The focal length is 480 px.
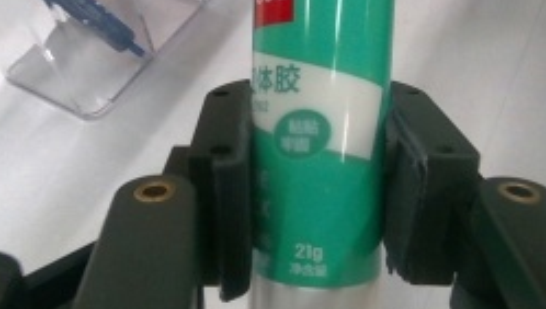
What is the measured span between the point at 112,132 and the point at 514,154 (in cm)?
16.3

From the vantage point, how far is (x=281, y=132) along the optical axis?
94 millimetres

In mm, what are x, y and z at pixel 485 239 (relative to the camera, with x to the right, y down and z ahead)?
(33, 13, 73)

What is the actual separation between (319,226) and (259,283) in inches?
0.72

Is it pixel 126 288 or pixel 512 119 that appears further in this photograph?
pixel 512 119

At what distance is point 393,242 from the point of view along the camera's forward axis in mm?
95

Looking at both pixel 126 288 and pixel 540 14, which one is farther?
pixel 540 14

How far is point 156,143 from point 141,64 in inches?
1.78

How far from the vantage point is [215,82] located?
214mm

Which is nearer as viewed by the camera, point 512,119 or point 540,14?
point 512,119

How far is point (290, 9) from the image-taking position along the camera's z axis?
0.091 metres

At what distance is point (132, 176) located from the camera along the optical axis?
0.617 feet

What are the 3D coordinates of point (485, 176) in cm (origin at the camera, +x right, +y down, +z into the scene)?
(8.2, 0.8, 18.1)

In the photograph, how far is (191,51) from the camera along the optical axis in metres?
0.226

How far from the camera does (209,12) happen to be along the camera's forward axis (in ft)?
0.792

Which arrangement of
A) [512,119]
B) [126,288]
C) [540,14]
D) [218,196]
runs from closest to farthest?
[126,288], [218,196], [512,119], [540,14]

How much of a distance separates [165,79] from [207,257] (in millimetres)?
144

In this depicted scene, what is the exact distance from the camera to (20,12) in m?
0.158

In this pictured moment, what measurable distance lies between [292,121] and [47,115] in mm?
156

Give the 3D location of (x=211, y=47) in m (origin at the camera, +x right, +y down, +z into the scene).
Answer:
(-0.029, -0.051, 0.227)

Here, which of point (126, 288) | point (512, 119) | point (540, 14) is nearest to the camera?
point (126, 288)

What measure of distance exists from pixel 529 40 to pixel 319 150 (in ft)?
0.586

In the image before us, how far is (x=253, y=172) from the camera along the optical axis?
98mm
